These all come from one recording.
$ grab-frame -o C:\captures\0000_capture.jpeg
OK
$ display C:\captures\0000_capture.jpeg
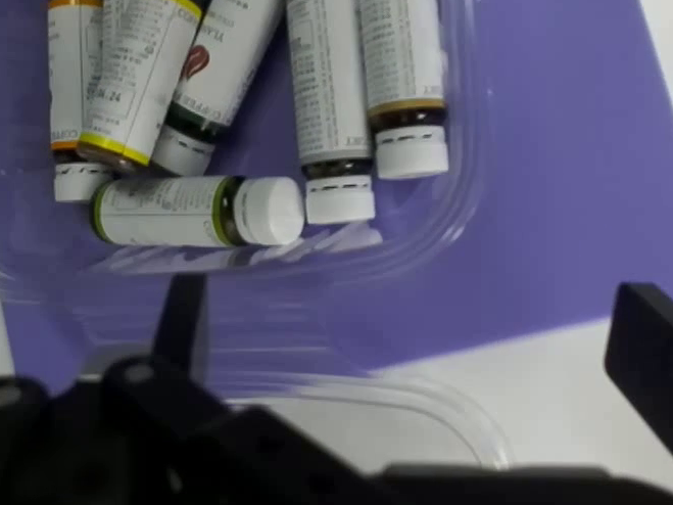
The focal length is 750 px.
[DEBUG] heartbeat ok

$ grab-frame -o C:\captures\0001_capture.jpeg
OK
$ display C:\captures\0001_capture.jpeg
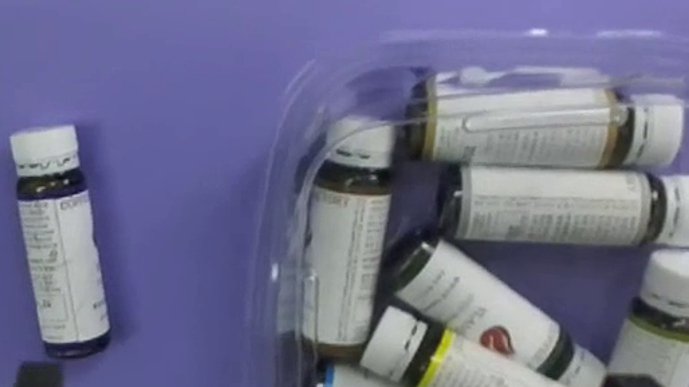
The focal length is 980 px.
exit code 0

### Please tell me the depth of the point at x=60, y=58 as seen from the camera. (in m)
0.329

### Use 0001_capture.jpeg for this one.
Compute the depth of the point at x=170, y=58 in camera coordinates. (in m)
0.332

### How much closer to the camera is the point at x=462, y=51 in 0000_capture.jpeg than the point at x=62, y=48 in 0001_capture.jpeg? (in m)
0.085

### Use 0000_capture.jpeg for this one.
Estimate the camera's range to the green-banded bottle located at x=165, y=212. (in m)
0.247

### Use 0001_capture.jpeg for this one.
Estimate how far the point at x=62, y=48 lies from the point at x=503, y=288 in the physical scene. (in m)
0.167

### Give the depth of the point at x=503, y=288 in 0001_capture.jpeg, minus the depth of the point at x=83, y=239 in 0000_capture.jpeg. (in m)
0.045

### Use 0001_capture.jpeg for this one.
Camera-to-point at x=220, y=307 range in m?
0.348

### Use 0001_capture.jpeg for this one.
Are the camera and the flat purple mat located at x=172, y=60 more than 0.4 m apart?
No

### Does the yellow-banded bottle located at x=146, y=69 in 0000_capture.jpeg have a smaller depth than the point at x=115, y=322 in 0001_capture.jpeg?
Yes

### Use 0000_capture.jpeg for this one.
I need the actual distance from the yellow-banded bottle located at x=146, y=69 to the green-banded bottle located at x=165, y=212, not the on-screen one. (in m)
0.047

